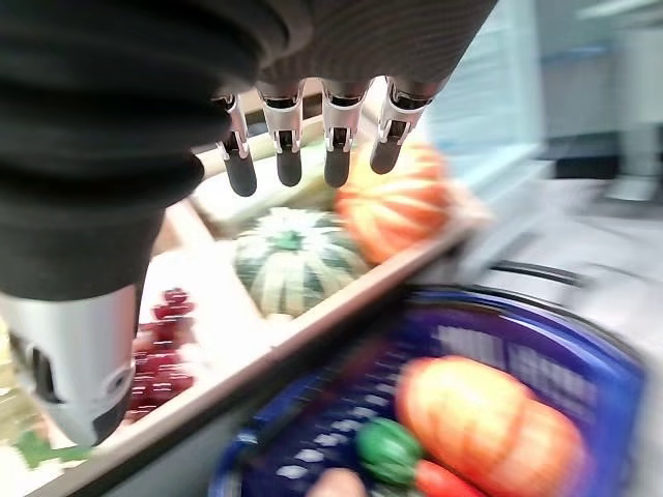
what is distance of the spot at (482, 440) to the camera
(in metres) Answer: roughly 0.42 m
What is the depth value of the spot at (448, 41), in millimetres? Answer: roughly 77 mm
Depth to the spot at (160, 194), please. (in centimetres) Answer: roughly 6 cm
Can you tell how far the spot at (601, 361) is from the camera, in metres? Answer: roughly 0.40 m
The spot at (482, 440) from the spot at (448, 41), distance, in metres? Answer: roughly 0.47 m
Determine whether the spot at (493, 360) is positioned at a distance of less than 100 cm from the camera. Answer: yes
